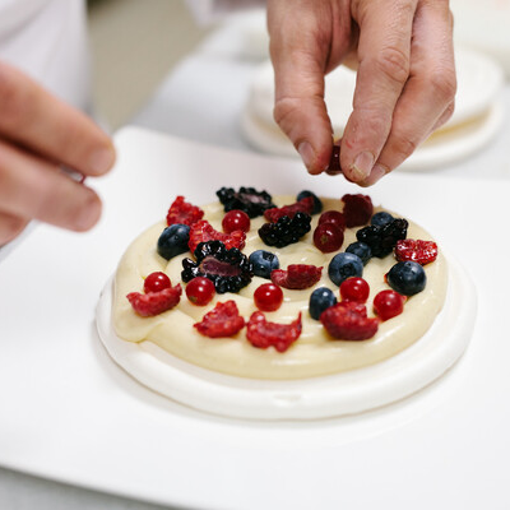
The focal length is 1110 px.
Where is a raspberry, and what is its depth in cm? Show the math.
Location: (214, 235)
Opposite edges: (189, 232), (244, 240)
Apparent span = √((244 − 189)² + (240 − 232)²) = 56 px
Real span ≈ 2.3 cm
Distance = focal length × real span / apparent span = 1110 × 2.3 / 56 = 45.6 cm
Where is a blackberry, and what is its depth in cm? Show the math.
Location: (218, 267)
Opposite edges: (184, 259), (251, 274)
Apparent span = √((251 − 184)² + (274 − 259)²) = 69 px
Real span ≈ 2.8 cm
Distance = focal length × real span / apparent span = 1110 × 2.8 / 69 = 45.0 cm
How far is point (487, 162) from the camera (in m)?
0.59
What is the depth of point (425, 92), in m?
0.47
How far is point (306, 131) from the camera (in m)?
0.48
